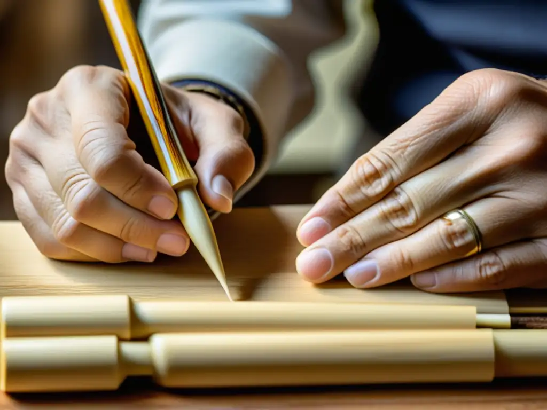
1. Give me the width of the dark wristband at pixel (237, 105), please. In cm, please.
5.8cm
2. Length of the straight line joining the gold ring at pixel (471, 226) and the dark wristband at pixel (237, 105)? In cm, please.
16.6cm
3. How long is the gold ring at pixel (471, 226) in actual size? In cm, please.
1.9cm
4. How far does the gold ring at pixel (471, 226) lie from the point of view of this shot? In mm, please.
362mm
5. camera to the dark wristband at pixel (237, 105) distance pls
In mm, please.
484mm
